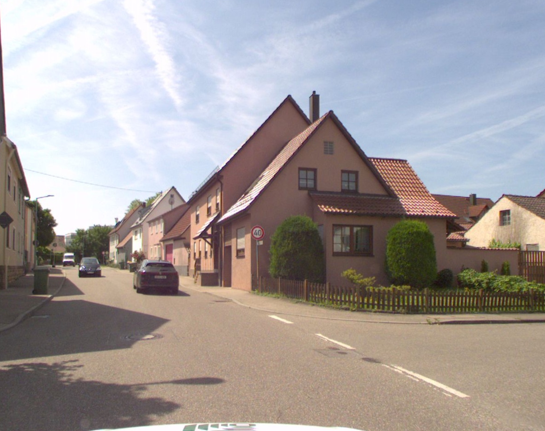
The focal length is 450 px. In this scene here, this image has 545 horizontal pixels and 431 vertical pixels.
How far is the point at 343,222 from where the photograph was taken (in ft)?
65.3

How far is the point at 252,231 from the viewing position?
1934 centimetres

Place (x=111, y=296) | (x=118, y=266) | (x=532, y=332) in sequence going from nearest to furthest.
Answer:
1. (x=532, y=332)
2. (x=111, y=296)
3. (x=118, y=266)

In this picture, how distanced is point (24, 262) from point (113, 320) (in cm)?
2808

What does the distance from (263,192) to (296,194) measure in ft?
5.32

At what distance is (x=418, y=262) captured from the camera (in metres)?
18.5

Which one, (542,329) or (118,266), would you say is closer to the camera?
(542,329)

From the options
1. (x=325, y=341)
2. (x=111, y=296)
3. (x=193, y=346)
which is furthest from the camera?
(x=111, y=296)

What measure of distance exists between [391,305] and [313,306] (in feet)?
7.56

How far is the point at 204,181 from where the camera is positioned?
2933 cm

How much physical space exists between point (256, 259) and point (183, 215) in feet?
91.7

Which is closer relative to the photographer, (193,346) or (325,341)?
(193,346)

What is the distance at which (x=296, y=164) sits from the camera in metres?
20.8

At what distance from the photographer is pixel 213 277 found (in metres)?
25.1

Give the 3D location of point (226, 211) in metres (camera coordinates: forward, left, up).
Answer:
(24.70, 2.65, 0.19)

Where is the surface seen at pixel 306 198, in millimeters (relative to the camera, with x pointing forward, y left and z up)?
(20829, -1397, 713)

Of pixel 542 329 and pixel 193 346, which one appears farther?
pixel 542 329

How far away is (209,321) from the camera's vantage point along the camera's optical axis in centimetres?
1065

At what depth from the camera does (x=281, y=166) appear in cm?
2031

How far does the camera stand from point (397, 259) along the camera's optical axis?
61.3ft

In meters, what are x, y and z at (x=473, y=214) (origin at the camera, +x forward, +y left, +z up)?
(63.87, -26.05, -0.10)

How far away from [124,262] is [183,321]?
50.5 meters

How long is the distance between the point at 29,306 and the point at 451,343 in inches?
436
